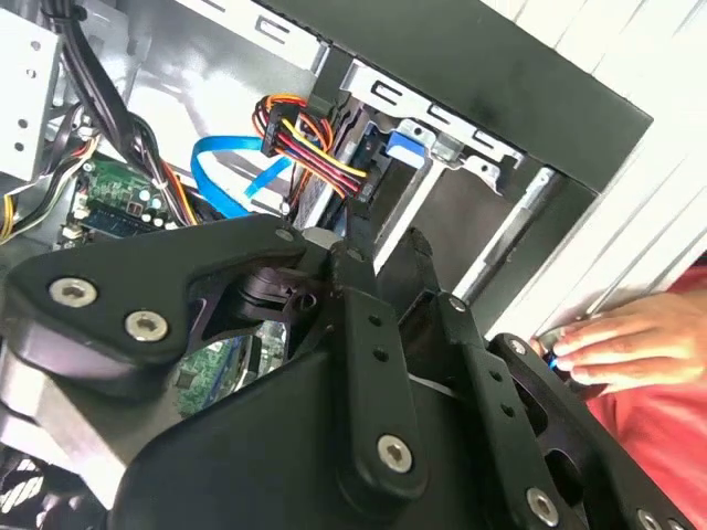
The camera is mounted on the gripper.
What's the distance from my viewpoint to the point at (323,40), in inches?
6.3
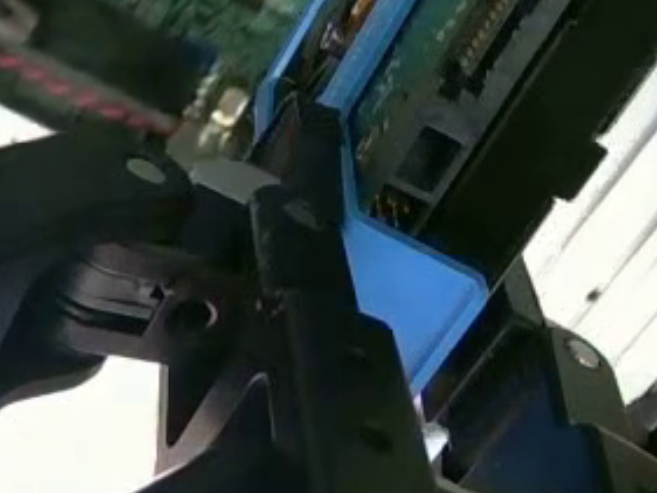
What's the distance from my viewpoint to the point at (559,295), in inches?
22.4
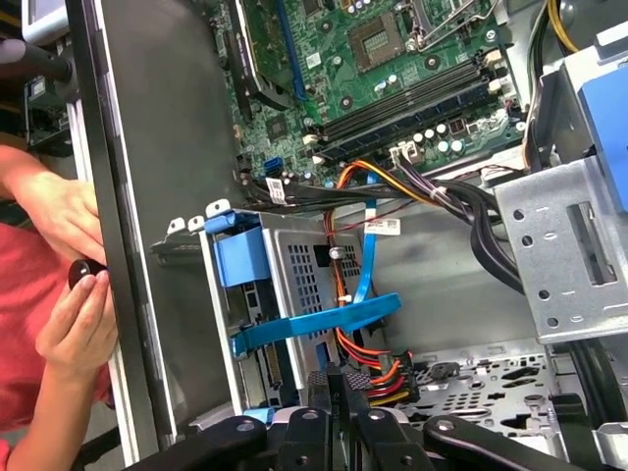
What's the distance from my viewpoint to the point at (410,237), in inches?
12.9
